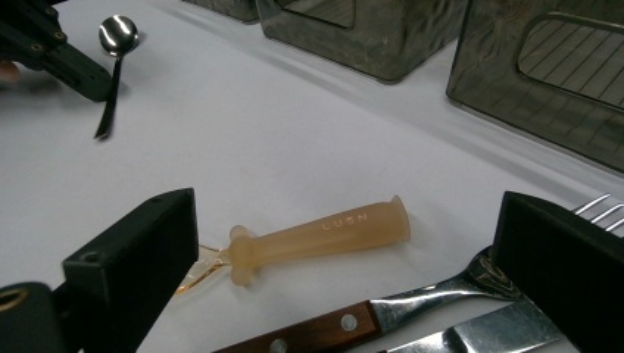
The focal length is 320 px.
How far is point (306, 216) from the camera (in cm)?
15.9
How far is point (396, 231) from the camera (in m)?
0.14
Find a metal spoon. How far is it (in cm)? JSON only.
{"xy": [118, 28], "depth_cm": 30.7}
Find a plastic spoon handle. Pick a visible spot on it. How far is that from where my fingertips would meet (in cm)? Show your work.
Where the fingertips would meet: at (337, 195), depth ≈ 11.2 cm
Plastic spoon handle: at (367, 227), depth ≈ 13.6 cm
Ahead = object depth - fingertip depth = 13.6 - 11.2 = 2.4 cm
Right of the fingertips ≈ 1.5 cm
Down from the fingertips ≈ 1.5 cm
Distance = √(ahead² + right² + down²) = √(2.4² + 1.5² + 1.5²) = 3.2 cm
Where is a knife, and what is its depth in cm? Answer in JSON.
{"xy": [517, 328], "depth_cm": 11.1}
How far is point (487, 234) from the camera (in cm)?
14.1
